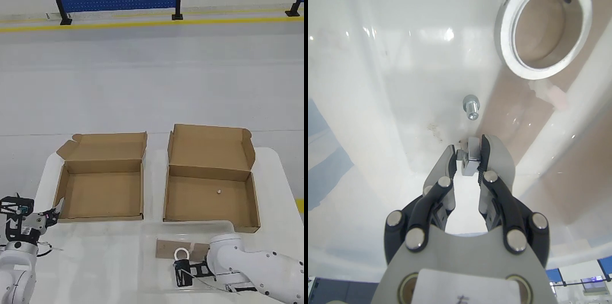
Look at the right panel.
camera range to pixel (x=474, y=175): 7.2 in
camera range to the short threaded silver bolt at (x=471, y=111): 4.0 in
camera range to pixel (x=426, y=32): 2.9 in
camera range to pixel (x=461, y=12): 2.7 in
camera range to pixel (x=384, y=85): 3.7 in
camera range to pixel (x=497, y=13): 2.7 in
